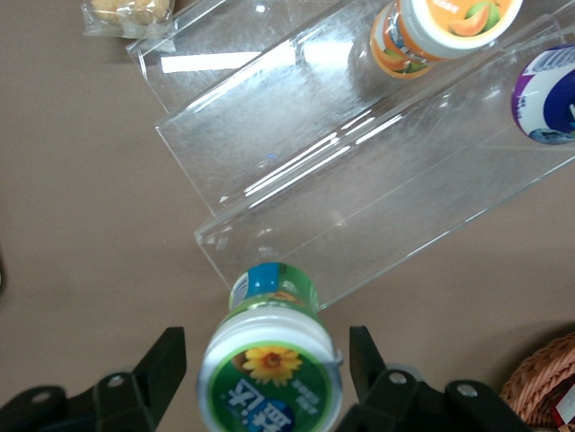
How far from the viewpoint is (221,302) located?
364mm

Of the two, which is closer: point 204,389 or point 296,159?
point 204,389

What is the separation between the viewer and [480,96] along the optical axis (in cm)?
19.0

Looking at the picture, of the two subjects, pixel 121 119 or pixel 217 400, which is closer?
pixel 217 400

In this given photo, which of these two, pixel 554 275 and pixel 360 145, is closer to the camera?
pixel 360 145

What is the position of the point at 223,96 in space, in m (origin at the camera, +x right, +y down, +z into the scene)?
(-0.064, -0.113, 0.327)

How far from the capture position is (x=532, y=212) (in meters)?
0.353

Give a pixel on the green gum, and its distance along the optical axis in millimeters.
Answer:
(269, 378), 122 millimeters

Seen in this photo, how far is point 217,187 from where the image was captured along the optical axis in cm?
34.2

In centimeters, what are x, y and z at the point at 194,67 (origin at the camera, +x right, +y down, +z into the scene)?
(-9.1, -13.9, 32.2)

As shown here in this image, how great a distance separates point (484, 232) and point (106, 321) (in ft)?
1.336

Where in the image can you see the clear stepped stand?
(359, 171)

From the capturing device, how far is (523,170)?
196 mm

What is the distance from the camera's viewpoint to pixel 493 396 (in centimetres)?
9.2

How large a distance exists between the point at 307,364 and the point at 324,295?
8.9 centimetres

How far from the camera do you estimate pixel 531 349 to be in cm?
38.0

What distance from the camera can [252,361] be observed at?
0.120 meters

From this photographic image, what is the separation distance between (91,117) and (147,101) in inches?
2.25

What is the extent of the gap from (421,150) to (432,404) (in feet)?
0.452
